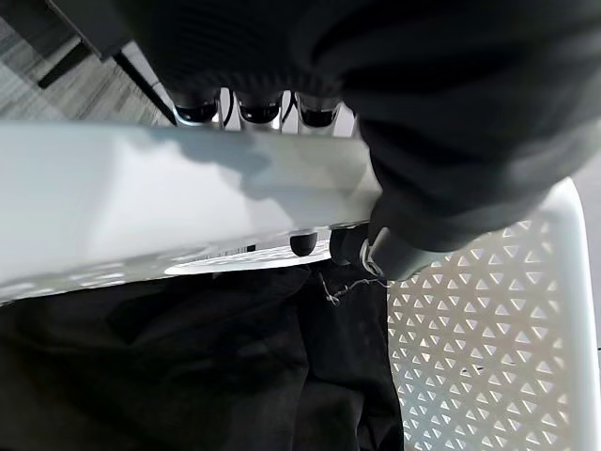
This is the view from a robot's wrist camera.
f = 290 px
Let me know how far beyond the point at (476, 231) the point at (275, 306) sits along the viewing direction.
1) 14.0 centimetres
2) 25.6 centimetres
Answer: 1) 14.0 centimetres
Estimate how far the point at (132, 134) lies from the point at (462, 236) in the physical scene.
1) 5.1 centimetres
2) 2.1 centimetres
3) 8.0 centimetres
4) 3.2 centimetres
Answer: 3) 8.0 centimetres
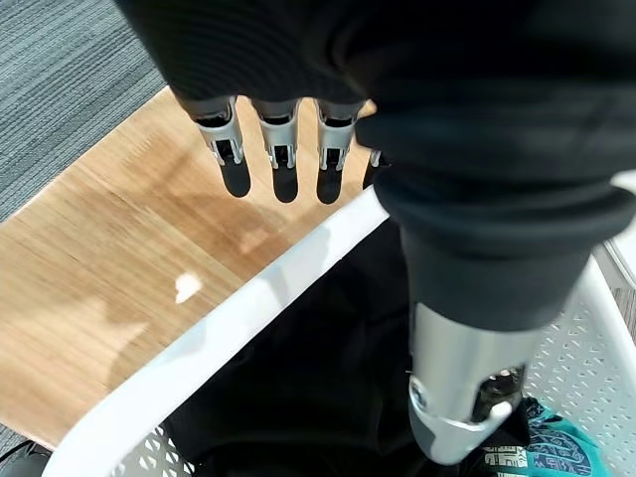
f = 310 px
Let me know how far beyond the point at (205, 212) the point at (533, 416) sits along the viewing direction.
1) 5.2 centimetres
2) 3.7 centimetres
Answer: 2) 3.7 centimetres
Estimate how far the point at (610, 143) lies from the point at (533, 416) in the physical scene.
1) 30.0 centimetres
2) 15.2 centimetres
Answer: 1) 30.0 centimetres
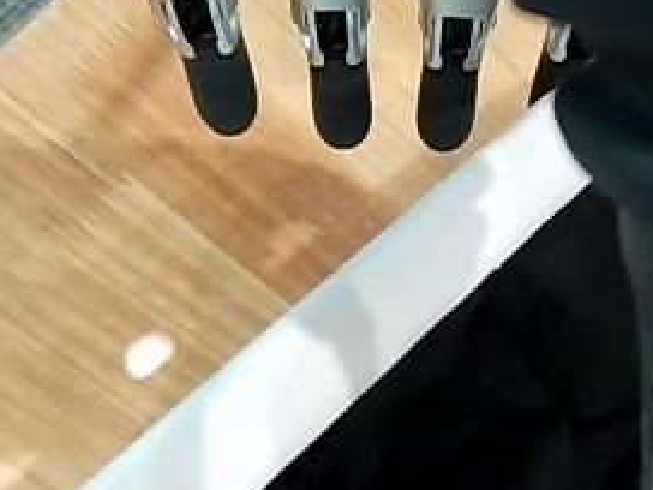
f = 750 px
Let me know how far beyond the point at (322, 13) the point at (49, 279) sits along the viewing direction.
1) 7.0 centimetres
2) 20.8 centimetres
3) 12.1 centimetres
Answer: 1) 7.0 centimetres
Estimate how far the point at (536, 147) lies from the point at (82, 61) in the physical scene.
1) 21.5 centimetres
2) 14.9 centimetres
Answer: 2) 14.9 centimetres
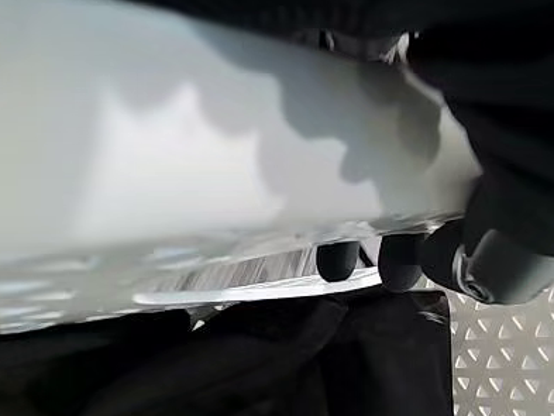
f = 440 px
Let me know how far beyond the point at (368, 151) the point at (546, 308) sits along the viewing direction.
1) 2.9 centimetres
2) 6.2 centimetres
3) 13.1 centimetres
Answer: 3) 13.1 centimetres
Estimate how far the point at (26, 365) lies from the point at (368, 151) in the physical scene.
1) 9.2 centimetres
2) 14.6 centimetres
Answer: 2) 14.6 centimetres
